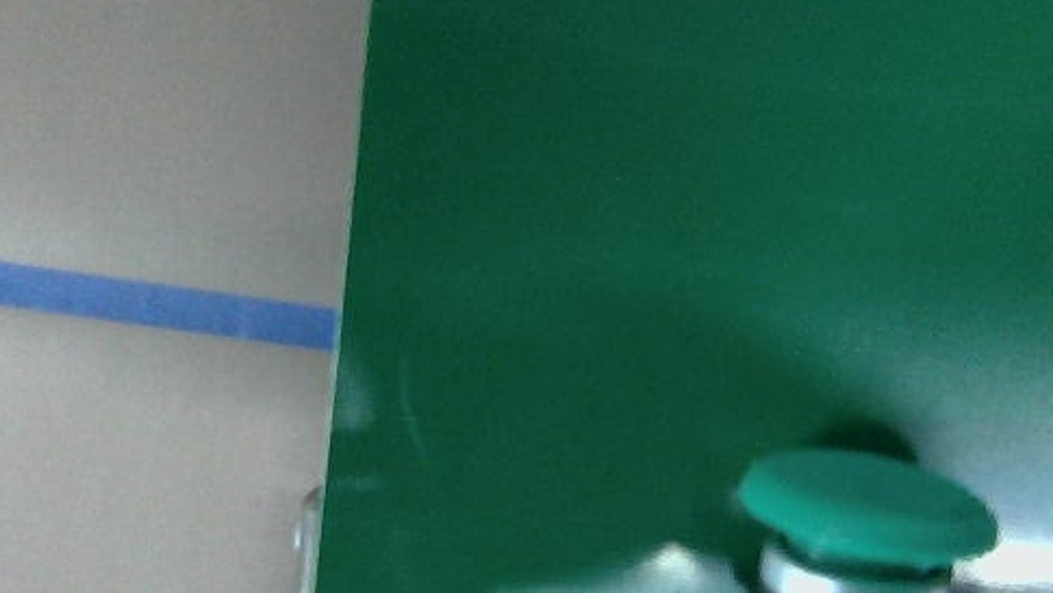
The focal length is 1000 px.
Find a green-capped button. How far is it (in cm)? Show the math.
Location: (852, 507)
Endpoints: (743, 502), (990, 514)
Span in the image = √((990 − 743)² + (514 − 502)²) = 247 px
Physical span ≈ 4.0 cm
Distance from the camera = focal length × physical span ÷ span in the image = 1000 × 4.0 ÷ 247 = 16.2 cm
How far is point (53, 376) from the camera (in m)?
0.232
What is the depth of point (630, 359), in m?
0.164
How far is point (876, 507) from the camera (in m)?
0.155
